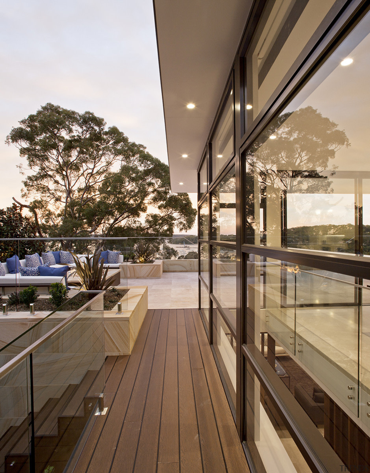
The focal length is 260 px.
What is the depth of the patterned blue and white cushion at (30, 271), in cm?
360.4
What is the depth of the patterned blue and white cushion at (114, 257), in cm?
361.3
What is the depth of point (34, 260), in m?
3.699
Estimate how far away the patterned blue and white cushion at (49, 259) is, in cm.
367.2
